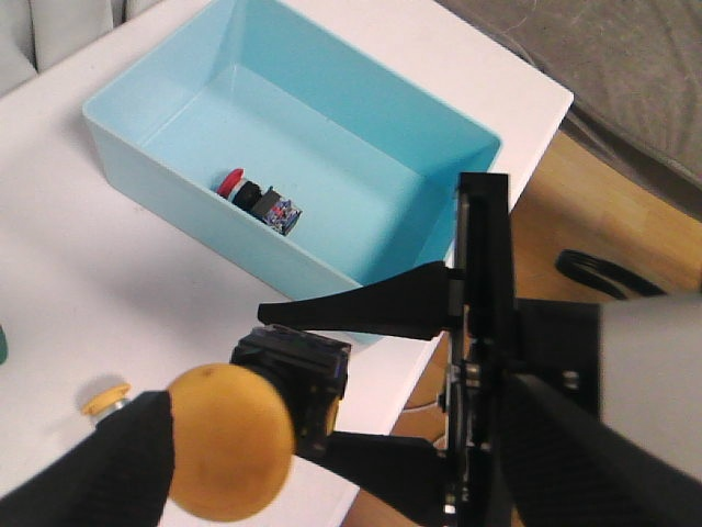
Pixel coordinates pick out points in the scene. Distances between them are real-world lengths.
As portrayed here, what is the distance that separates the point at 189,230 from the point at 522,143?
0.43 m

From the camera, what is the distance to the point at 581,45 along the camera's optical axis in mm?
826

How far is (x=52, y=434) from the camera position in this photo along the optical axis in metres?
0.40

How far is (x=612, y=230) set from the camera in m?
1.69

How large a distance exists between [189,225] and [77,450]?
0.42 m

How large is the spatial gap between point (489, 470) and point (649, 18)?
3.178ft

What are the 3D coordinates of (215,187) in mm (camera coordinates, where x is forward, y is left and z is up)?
(531, 134, 51)

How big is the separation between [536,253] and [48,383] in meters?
1.38

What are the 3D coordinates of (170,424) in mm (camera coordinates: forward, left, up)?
(101, 34, -34)

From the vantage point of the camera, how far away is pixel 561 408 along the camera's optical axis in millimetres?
88

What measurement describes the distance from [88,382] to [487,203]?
14.26 inches

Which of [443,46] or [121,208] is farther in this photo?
[443,46]

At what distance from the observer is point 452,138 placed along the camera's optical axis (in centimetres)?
55.9

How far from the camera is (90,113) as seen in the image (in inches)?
16.72

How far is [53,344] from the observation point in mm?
430

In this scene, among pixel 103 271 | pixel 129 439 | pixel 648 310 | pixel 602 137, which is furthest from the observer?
pixel 602 137

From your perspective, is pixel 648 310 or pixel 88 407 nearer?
pixel 648 310

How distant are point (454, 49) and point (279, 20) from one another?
285 millimetres

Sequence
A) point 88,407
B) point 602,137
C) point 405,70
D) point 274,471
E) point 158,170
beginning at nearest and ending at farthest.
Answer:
point 274,471 → point 88,407 → point 158,170 → point 405,70 → point 602,137

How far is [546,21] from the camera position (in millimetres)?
826

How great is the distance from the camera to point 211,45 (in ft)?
1.78

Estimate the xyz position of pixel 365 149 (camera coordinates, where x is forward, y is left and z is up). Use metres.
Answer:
(0.611, -0.016, 0.102)

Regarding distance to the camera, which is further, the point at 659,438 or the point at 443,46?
the point at 443,46
